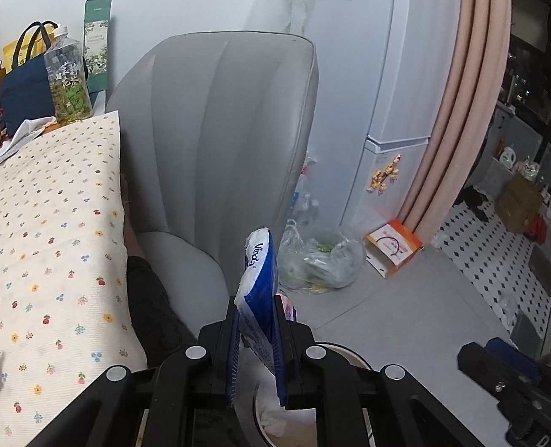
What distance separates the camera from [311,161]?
1.091 metres

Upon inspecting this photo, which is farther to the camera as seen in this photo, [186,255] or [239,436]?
[186,255]

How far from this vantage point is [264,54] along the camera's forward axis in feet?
1.107

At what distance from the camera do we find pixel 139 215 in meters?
0.558

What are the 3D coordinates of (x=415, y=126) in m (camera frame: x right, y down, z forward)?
(0.552, -0.381, 0.855)

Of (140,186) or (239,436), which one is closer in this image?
(239,436)

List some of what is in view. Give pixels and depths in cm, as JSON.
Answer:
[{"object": "floral tabletop", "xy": [51, 239], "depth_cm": 17.6}, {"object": "blue tissue pack", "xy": [258, 302], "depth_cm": 10.6}]

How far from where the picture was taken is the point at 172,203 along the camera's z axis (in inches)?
21.66

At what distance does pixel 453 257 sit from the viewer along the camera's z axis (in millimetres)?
1274

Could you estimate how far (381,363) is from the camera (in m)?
0.808

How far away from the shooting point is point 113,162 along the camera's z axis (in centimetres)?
30.6

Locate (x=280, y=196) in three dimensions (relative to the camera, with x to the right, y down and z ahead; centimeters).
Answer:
(0.6, -3.4, 31.8)

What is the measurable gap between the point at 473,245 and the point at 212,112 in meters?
1.796

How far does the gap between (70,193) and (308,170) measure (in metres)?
0.998

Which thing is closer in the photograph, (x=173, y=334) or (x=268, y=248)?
(x=268, y=248)

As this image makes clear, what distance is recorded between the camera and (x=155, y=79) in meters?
0.438

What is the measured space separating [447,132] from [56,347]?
1.291m

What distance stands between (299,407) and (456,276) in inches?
59.56
